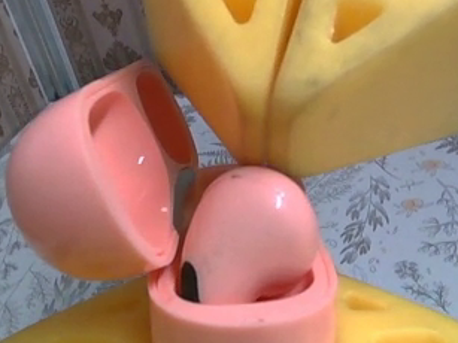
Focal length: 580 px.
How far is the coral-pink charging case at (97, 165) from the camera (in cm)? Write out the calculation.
True size ≈ 2.0 cm
Opposite edges: (66, 97), (147, 272)
Size in pixels = √((147 - 66)² + (272 - 97)²) = 193 px
Depth = focal length × true size / size in pixels = 580 × 2.0 / 193 = 6.0 cm
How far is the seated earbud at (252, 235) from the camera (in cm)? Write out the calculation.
True size ≈ 1.5 cm
Opposite edges: (187, 235), (320, 235)
Size in pixels = 320 - 187 = 133 px
Depth = focal length × true size / size in pixels = 580 × 1.5 / 133 = 6.5 cm
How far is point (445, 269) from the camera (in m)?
0.420
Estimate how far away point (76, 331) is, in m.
0.071
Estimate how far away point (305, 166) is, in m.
0.066
